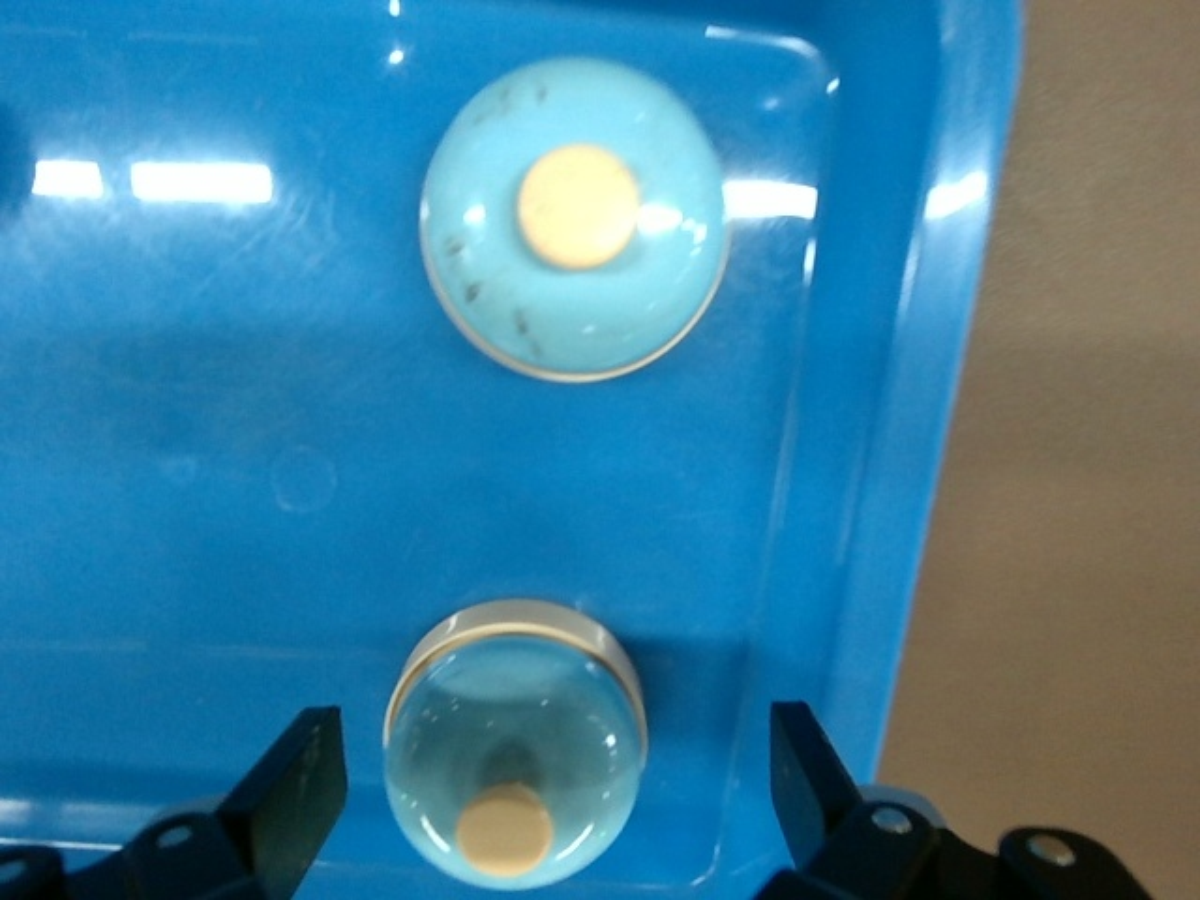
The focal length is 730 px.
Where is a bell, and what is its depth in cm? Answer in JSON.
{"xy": [570, 218], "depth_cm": 11.9}
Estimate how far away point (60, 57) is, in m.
0.151
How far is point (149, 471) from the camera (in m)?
0.171
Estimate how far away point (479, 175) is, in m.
0.124
